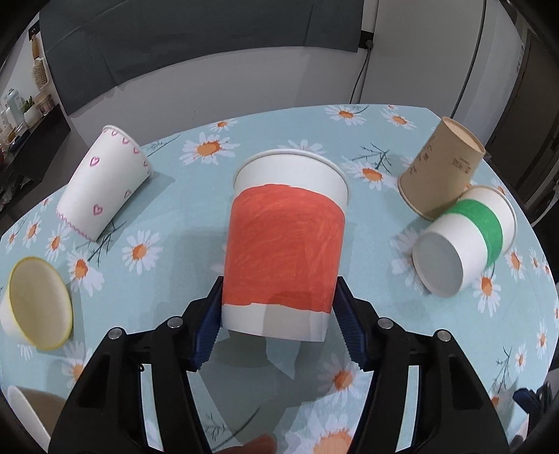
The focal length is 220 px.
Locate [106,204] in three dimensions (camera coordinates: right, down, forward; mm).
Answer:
(-145, -19, 137)

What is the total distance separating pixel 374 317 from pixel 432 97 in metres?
0.798

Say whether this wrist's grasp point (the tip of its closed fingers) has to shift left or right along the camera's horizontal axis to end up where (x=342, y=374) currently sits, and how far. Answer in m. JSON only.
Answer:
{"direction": "right", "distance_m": 0.040}

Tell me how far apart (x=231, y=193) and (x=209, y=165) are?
48mm

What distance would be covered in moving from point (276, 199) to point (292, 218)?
0.012 meters

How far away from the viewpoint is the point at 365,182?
19.7cm

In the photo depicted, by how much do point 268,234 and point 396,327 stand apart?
6.7 cm

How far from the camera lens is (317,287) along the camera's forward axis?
91 millimetres

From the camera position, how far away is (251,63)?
1.921 feet

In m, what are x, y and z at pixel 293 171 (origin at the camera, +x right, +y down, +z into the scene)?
(0.007, -0.027, 0.103)

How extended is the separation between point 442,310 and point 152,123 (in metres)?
0.894

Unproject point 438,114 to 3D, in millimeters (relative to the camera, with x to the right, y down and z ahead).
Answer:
(543, -385, 502)

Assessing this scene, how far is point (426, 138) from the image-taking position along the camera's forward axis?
26.8 centimetres

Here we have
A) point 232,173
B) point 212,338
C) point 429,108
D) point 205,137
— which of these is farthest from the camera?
point 429,108

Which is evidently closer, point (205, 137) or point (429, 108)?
point (205, 137)

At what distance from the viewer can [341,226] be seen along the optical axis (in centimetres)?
10.9

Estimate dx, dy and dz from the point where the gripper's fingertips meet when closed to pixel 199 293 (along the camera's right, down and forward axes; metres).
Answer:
(-0.054, 0.010, 0.004)

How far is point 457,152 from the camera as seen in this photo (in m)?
0.122

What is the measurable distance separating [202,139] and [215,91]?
566mm

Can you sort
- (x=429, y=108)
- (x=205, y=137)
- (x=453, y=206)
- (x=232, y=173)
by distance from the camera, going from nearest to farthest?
(x=453, y=206) → (x=232, y=173) → (x=205, y=137) → (x=429, y=108)

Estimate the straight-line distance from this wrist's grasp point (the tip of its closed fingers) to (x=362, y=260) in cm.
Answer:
6.7

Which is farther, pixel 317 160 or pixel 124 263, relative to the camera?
pixel 124 263

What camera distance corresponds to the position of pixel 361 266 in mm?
149

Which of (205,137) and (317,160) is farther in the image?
(205,137)

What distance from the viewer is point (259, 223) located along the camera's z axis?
0.311 feet

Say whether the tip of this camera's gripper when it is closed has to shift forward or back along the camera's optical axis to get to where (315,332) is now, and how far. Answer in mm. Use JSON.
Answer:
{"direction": "back", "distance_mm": 42}

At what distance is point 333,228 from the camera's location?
0.336 ft
